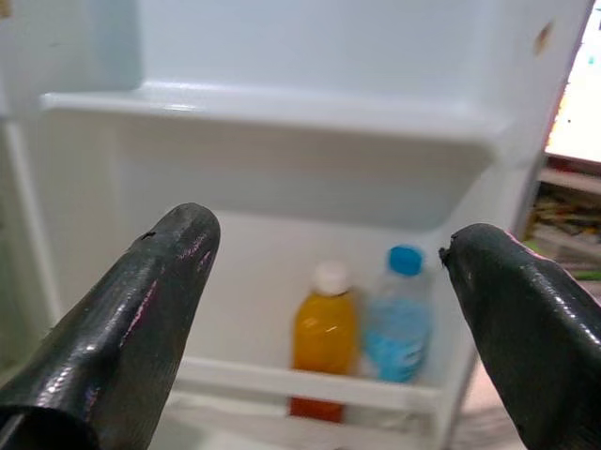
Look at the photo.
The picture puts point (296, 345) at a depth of 33.5 cm.
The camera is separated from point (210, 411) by 36.7 cm.
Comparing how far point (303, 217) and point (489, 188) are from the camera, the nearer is point (489, 188).
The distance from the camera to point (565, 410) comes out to 6.3 cm.
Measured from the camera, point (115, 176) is 33.4 cm away.
